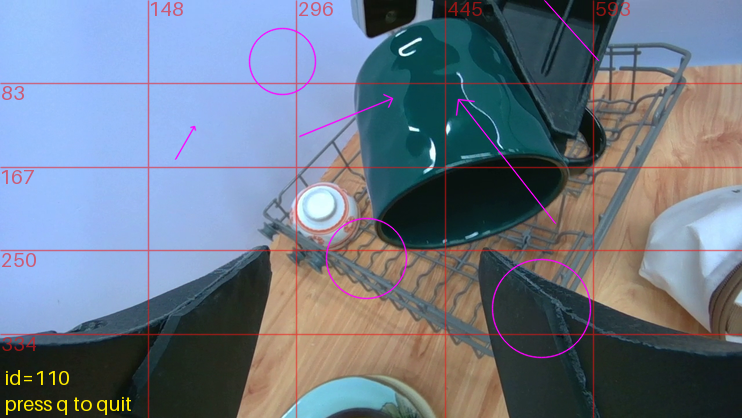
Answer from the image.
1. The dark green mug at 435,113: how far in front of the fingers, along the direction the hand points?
about 0.051 metres
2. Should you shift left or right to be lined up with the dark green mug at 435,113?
right
